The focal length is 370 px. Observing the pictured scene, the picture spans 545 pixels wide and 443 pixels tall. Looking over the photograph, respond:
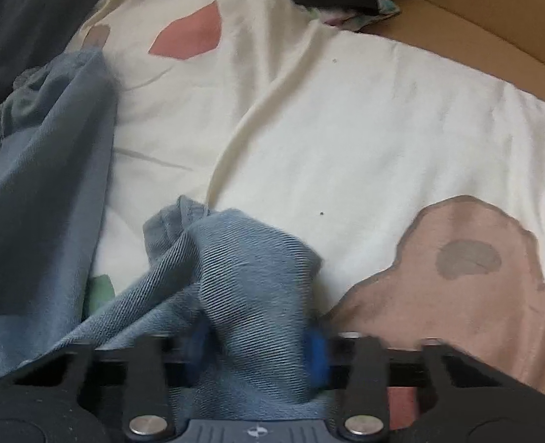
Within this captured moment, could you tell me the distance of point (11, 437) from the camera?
0.042 m

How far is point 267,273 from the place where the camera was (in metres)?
0.122

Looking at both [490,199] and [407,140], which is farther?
[407,140]

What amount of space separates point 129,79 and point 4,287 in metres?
0.212

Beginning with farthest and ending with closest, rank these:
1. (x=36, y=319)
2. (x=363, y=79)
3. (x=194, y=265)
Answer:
(x=363, y=79)
(x=36, y=319)
(x=194, y=265)

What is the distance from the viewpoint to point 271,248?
0.126 metres

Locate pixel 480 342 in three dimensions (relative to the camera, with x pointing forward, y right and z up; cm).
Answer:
(12.9, 8.7, -4.9)

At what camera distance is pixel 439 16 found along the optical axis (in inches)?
12.47

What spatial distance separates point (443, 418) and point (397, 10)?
398mm

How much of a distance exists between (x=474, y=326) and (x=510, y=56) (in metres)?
0.259

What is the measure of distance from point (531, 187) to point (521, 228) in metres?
0.028

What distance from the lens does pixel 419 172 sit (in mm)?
186

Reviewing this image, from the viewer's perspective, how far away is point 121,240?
21.6 cm

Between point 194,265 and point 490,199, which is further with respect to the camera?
point 490,199

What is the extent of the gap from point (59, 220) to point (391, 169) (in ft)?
0.740

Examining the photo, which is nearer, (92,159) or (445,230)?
(445,230)

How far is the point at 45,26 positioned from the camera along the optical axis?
1.256 ft

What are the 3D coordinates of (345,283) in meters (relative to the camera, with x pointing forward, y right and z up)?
(0.165, 0.034, -0.029)

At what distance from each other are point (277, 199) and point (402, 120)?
0.301 feet

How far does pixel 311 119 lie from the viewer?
23.0cm

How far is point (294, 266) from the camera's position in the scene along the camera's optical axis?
12.4cm

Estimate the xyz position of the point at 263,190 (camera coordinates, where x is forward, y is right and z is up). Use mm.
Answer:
(209, -5, 17)

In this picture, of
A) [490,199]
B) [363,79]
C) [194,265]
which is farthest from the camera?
[363,79]
